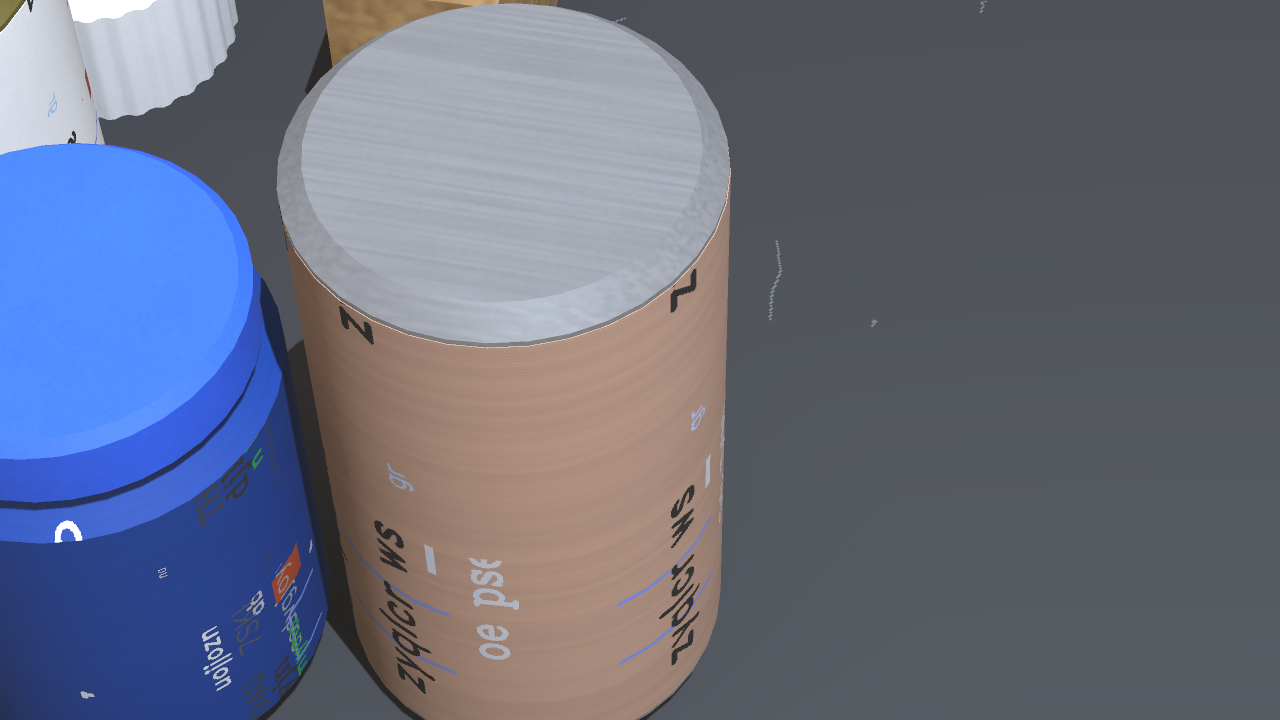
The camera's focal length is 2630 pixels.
* **the can near (518, 356) camera range (cm):** 37
* **the can near (518, 356)–the spot at pixel (311, 460) distance (cm):** 14
* **line length the spot at pixel (279, 460) to the spot at pixel (181, 302) (cm):** 4
* **the spot at pixel (243, 117) camera depth (cm):** 55
* **the spot at pixel (279, 460) depth estimate (cm):** 42
